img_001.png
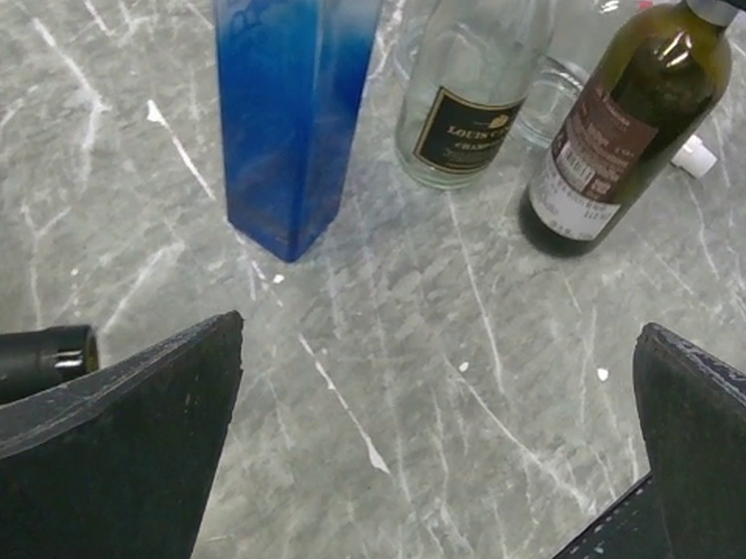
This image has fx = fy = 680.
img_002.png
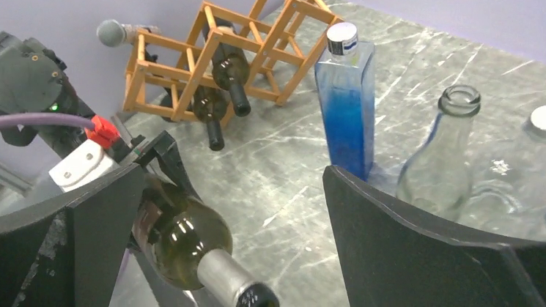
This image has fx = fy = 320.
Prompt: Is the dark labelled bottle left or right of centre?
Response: Left

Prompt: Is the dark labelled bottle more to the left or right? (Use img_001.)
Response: Right

